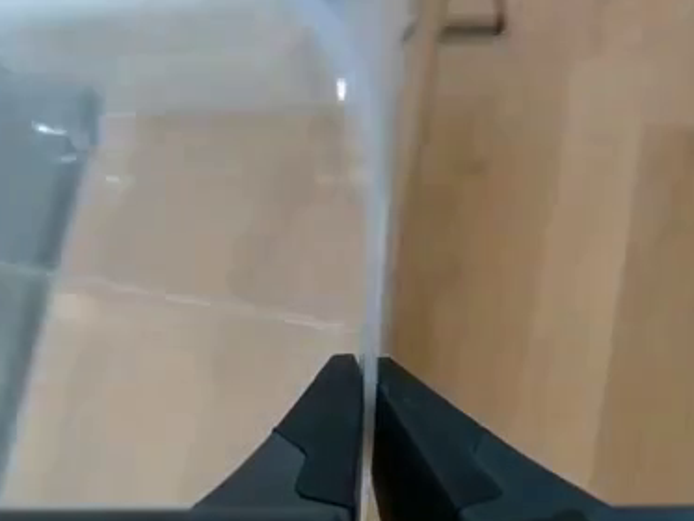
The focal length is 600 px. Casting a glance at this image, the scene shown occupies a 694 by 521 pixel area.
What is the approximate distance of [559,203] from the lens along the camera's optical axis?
391 millimetres

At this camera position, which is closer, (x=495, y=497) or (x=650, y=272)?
(x=495, y=497)

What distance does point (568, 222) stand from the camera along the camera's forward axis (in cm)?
38.6

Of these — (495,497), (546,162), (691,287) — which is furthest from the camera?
(546,162)

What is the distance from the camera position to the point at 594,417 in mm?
355

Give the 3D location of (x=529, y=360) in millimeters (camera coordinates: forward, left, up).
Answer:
(377, -112, -62)

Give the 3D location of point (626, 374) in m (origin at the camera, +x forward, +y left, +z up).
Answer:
(0.354, -0.162, -0.067)

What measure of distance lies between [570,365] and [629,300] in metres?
0.052

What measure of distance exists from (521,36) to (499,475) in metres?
0.414

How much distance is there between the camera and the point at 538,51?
417 millimetres

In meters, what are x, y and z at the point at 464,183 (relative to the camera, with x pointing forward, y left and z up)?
(0.418, -0.080, 0.053)

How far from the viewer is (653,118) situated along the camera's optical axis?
380mm

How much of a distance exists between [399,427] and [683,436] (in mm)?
318

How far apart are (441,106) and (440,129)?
0.055 feet

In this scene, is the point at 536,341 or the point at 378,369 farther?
the point at 536,341

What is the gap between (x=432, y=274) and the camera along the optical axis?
16.25 inches

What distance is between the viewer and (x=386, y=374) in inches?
3.75

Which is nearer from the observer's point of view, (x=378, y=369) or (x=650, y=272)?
(x=378, y=369)

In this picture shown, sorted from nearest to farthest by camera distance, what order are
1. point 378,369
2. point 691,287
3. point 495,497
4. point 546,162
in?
point 495,497 < point 378,369 < point 691,287 < point 546,162

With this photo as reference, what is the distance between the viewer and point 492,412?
0.378 m

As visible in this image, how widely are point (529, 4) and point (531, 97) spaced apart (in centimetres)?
6.9

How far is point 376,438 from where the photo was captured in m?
0.093

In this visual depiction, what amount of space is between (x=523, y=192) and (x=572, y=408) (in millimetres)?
139
